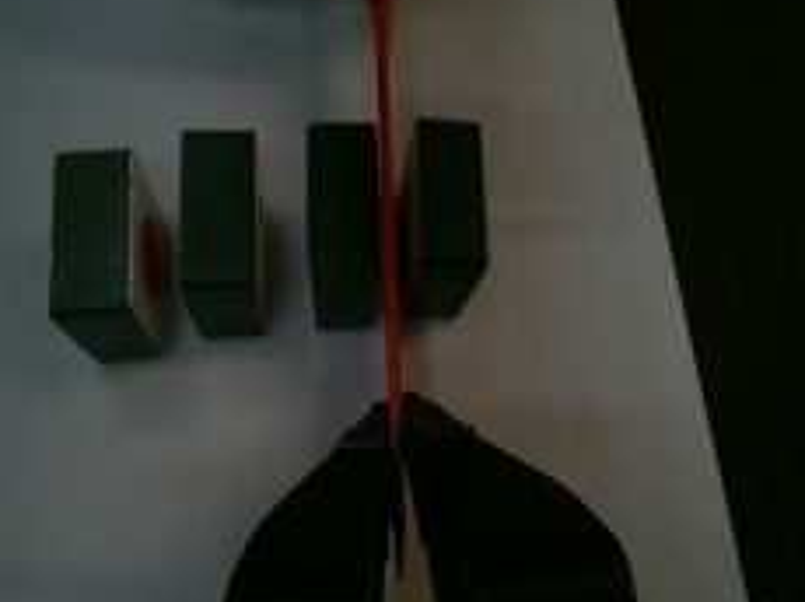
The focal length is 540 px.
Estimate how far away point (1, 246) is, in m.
0.167
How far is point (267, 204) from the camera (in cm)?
17.9
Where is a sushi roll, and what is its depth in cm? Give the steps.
Pixel: (225, 232)
Opposite edges: (180, 234), (260, 234)
Apparent span = 260 − 180 = 80 px
True span ≈ 2.0 cm
Depth = focal length × true span ÷ apparent span = 540 × 2.0 ÷ 80 = 13.5 cm
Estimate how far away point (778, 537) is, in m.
0.174
